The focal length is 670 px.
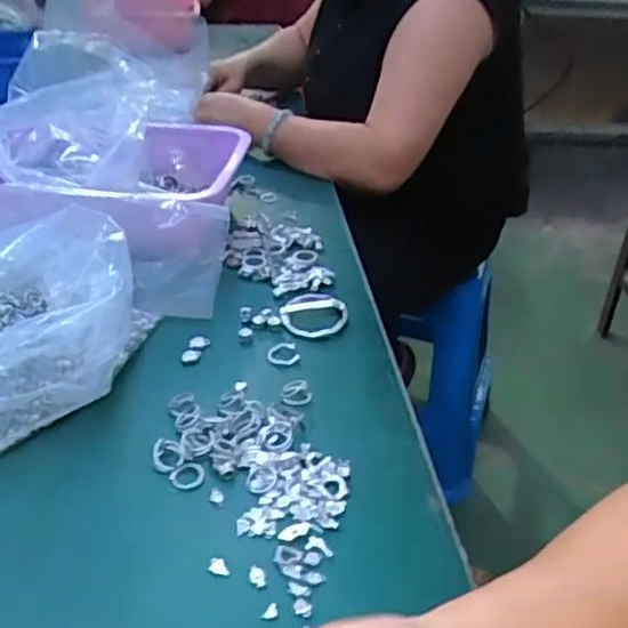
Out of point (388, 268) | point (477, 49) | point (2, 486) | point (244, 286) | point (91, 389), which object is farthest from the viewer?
point (388, 268)

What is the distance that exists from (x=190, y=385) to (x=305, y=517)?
15.4 centimetres

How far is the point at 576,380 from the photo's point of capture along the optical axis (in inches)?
67.37

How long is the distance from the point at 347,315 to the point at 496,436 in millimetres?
846

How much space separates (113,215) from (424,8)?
0.389 m

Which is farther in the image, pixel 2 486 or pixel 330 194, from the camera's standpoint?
pixel 330 194

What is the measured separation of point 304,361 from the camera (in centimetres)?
55.4

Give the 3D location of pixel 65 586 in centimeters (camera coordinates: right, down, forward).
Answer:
(-13.8, 15.1, 37.3)

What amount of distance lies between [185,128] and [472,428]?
0.806 m

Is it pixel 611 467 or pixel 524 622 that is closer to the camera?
pixel 524 622

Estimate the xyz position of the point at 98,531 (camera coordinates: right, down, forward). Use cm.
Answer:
(-12.9, 13.1, 40.4)

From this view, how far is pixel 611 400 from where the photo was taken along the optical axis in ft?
5.500

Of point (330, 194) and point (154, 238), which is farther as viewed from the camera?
point (330, 194)

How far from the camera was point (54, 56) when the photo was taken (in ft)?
2.833

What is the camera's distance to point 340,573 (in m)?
0.389

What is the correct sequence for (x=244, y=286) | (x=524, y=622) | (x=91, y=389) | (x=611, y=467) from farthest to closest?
(x=611, y=467) > (x=244, y=286) > (x=91, y=389) > (x=524, y=622)

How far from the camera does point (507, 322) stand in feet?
5.847

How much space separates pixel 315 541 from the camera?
1.332 feet

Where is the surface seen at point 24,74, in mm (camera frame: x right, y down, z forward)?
(-379, -313, 879)

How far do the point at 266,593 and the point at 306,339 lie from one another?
0.793 feet

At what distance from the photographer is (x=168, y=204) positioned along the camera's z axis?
1.788ft

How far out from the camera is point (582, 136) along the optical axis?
6.543 feet

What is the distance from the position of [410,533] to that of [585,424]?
143.1cm
